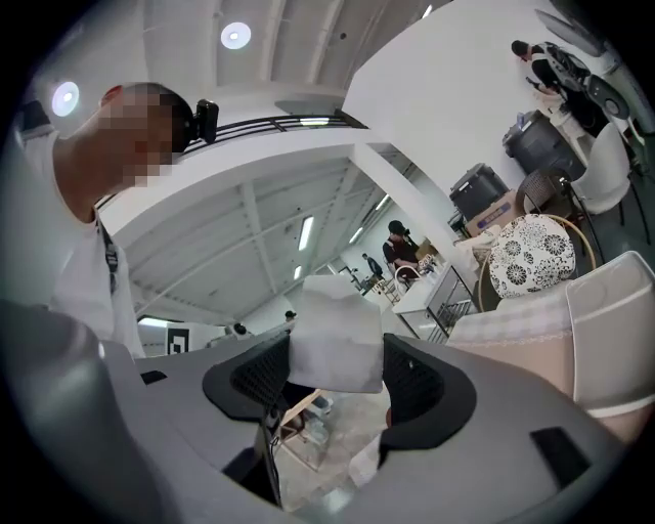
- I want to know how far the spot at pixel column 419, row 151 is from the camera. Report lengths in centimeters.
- Roughly 187.2 cm.
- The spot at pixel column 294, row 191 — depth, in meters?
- About 2.139 m.
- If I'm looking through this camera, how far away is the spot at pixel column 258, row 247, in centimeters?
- 243.5 cm or so.
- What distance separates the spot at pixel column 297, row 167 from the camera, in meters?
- It's 1.749 m away.
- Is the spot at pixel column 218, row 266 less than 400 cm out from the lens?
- Yes
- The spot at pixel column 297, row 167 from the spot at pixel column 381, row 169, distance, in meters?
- About 1.035 m, straight-line.
